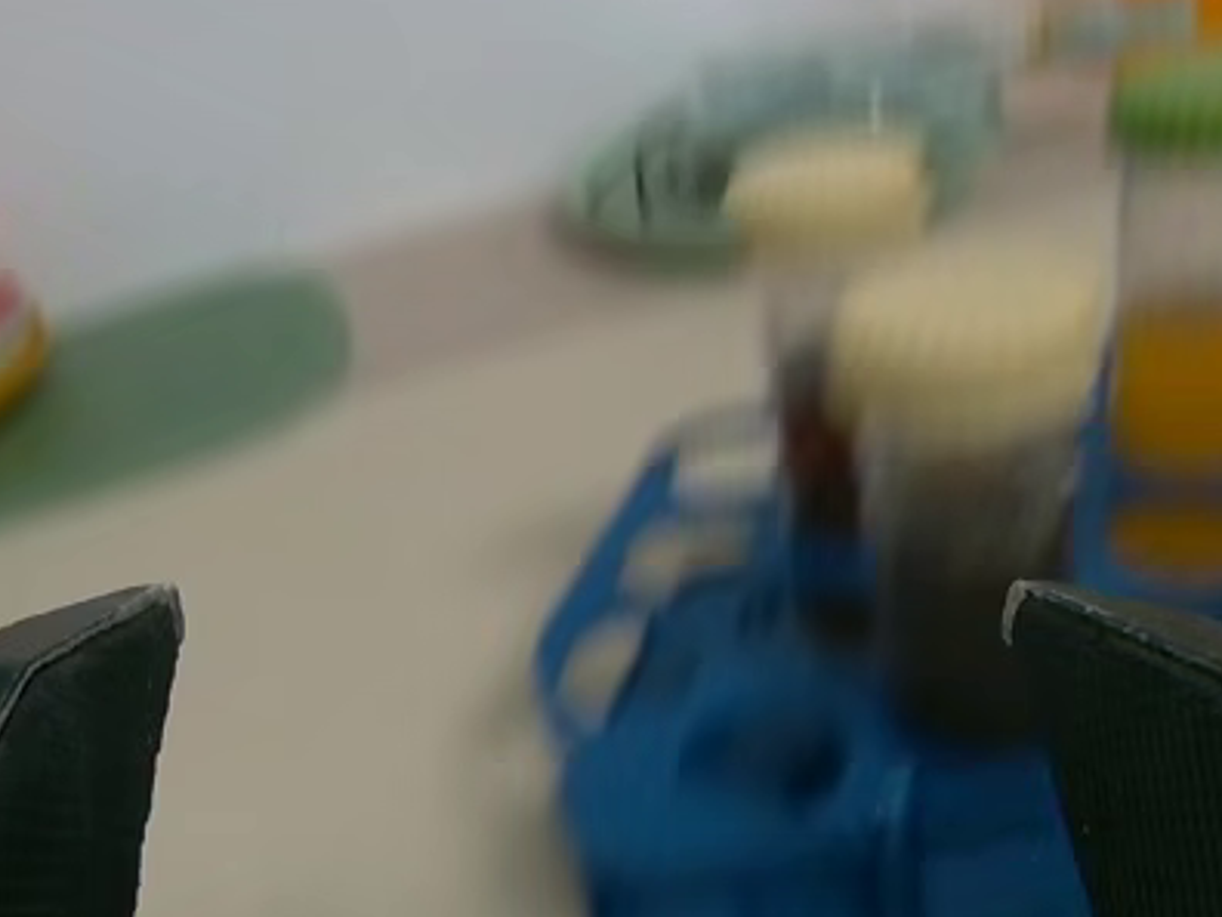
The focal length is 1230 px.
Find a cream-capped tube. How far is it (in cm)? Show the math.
Position in the image: (813, 199)
Edge pixels: (728, 217), (928, 177)
Apparent size = √((928 - 728)² + (217 - 177)²) = 204 px
Actual size ≈ 3.4 cm
Distance = focal length · actual size / apparent size = 1230 · 3.4 / 204 = 20.5 cm
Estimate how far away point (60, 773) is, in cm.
7.7
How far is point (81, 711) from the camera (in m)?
0.081
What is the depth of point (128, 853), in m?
0.088
